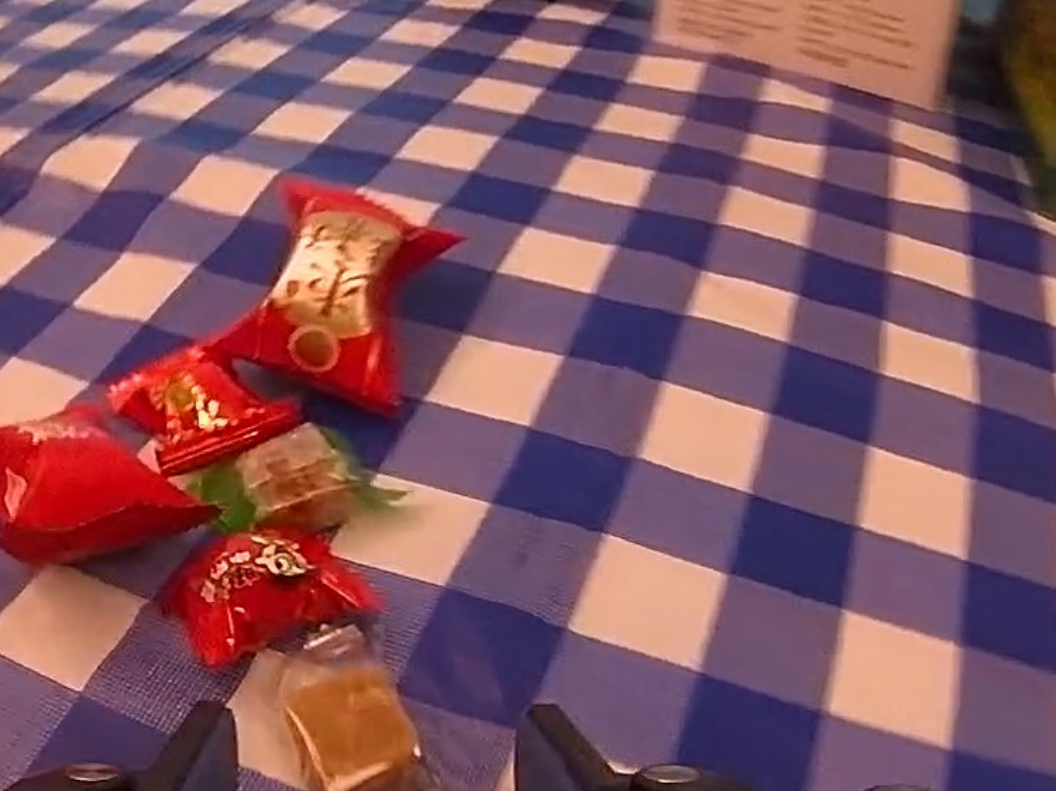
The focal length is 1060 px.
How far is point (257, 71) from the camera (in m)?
0.412
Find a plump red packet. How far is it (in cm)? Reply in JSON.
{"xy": [81, 488], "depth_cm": 21.5}
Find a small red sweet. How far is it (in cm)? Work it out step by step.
Pixel: (264, 594)
Edges: (173, 620), (347, 562)
Size in the image = sqrt((347 - 173)^2 + (620 - 562)^2) = 183 px
Real size: about 3.7 cm
Distance = focal length * real size / size in the image = 1060 * 3.7 / 183 = 21.4 cm
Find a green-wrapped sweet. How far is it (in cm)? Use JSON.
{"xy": [292, 481], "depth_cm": 22.7}
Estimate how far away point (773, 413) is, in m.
0.255
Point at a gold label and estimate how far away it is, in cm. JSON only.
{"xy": [334, 312], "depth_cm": 25.5}
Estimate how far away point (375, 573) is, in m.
0.225
